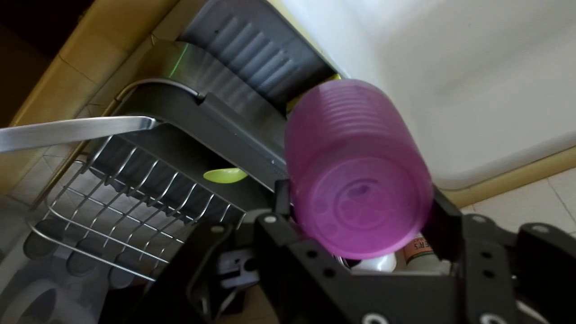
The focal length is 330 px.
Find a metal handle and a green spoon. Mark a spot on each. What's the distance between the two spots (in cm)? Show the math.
Metal handle: pixel (77, 130), depth ≈ 22.5 cm
Green spoon: pixel (225, 176), depth ≈ 29.3 cm
Difference across the image ≈ 9.4 cm
Depth difference = 29.3 - 22.5 = 6.8 cm
Straight-line distance = √(difference across the image² + depth difference²) = √(9.4² + 6.8²) = 11.6 cm
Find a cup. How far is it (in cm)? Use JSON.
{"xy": [355, 193], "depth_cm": 14.0}
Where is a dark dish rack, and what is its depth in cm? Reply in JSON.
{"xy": [215, 130], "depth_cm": 27.8}
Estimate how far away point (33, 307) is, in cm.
56.3
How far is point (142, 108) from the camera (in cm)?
26.0
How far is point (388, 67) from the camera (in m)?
0.574
